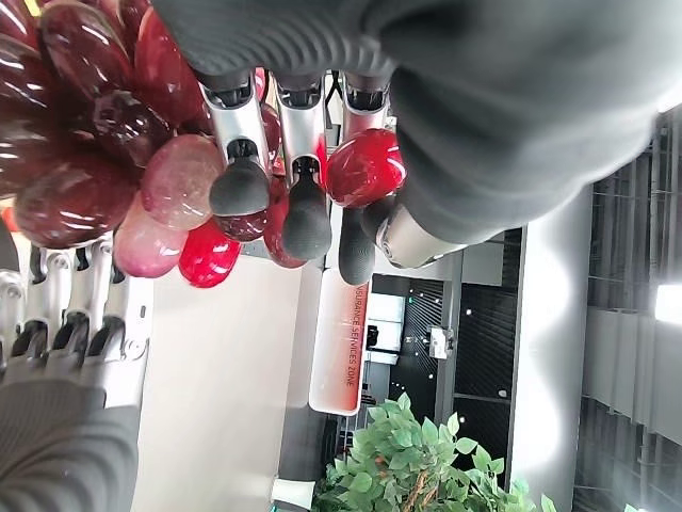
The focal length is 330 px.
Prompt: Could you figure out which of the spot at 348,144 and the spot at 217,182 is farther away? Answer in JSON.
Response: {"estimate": "spot at 348,144"}

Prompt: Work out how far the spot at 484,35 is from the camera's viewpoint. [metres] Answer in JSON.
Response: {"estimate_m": 0.045}

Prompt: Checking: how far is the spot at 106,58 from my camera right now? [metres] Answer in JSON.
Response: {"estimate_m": 0.115}

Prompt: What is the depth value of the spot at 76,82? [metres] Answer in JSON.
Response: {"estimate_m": 0.114}

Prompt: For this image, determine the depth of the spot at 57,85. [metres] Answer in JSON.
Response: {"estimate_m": 0.114}

